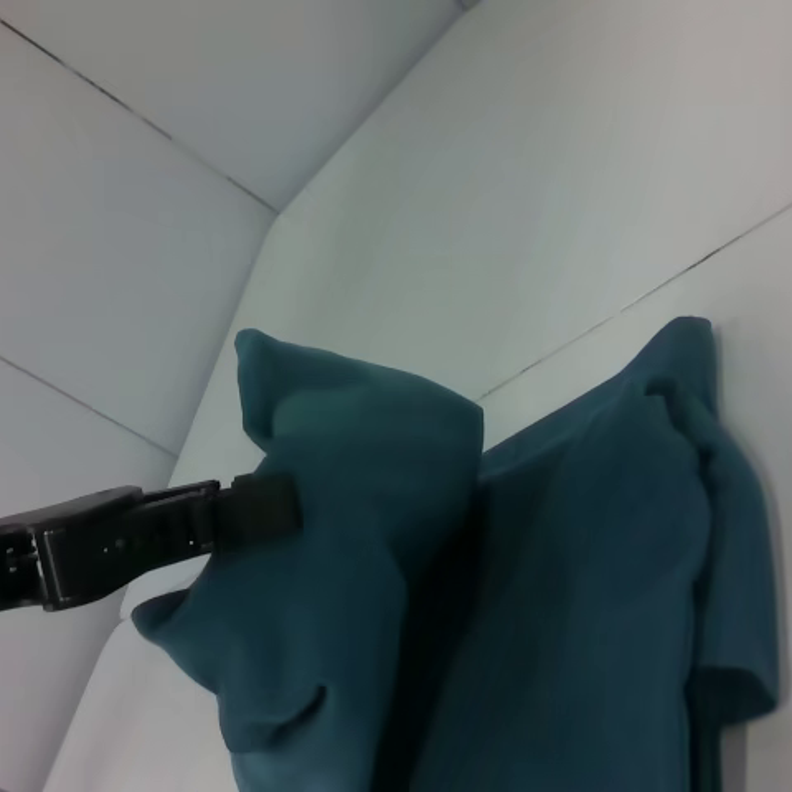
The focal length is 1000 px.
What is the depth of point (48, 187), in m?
1.111
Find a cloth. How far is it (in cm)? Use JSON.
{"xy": [546, 626], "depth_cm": 39.4}
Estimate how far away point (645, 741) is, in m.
0.326
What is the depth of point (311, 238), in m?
1.090
